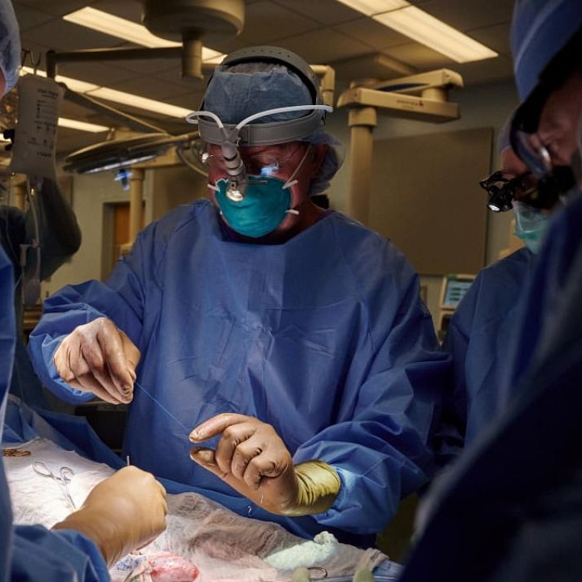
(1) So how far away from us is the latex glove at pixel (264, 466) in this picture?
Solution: Roughly 130 centimeters
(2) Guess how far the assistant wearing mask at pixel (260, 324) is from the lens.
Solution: Roughly 164 centimeters
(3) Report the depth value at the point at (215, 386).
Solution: Roughly 163 centimeters
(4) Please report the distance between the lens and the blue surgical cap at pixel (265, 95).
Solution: Roughly 162 centimeters
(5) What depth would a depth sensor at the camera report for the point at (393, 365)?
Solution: Roughly 153 centimeters
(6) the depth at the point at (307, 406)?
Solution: Roughly 157 centimeters
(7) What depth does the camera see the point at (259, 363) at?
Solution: Roughly 161 centimeters
